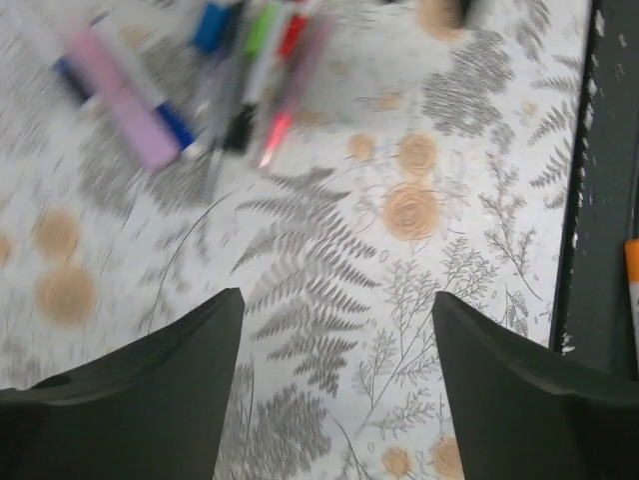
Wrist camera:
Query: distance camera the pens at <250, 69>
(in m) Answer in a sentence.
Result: The depth of the pens at <250, 69> is 0.298 metres.
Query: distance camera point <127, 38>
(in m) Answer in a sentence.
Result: The depth of point <127, 38> is 0.300 metres.
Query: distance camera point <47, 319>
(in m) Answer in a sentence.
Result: The depth of point <47, 319> is 0.292 metres.
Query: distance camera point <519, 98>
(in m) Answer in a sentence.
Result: The depth of point <519, 98> is 0.304 metres.
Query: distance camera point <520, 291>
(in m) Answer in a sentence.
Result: The depth of point <520, 291> is 0.299 metres.
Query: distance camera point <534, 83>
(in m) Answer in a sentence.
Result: The depth of point <534, 83> is 0.305 metres.
